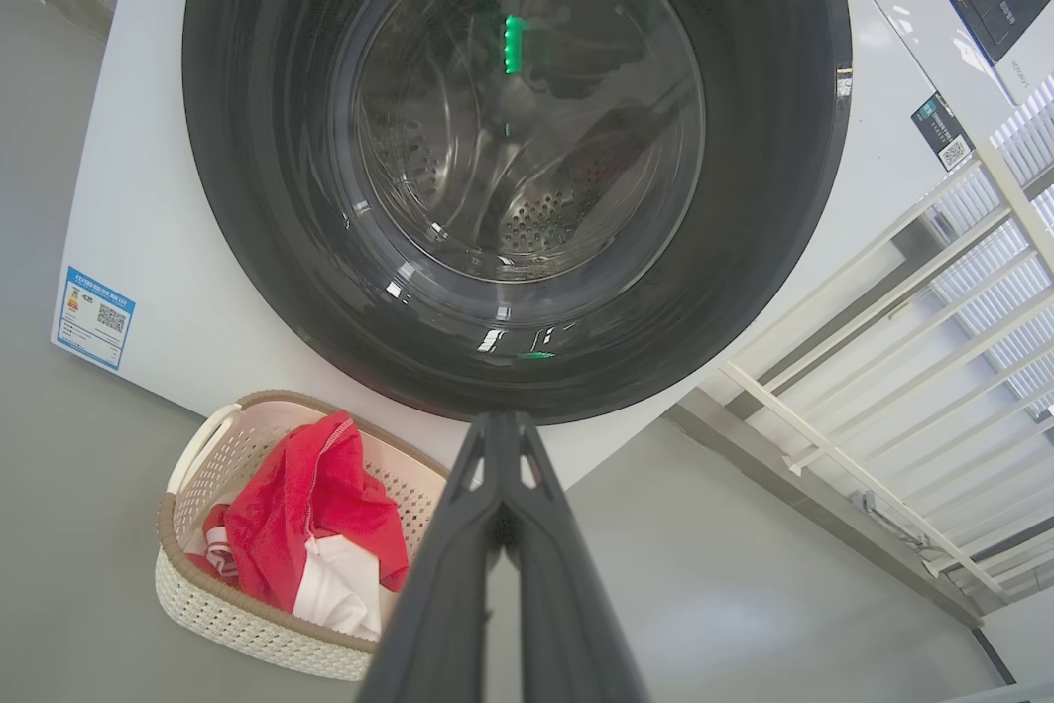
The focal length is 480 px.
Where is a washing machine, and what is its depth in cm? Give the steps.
Pixel: (445, 209)
Edge pixels: (66, 242), (871, 242)
Span in the image = 871 - 66 = 805 px
Physical span: about 74.7 cm
Depth = focal length * physical span / span in the image = 480 * 74.7 / 805 = 44.5 cm
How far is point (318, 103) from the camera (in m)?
0.391
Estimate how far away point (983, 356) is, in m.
1.505
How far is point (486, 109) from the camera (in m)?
0.411
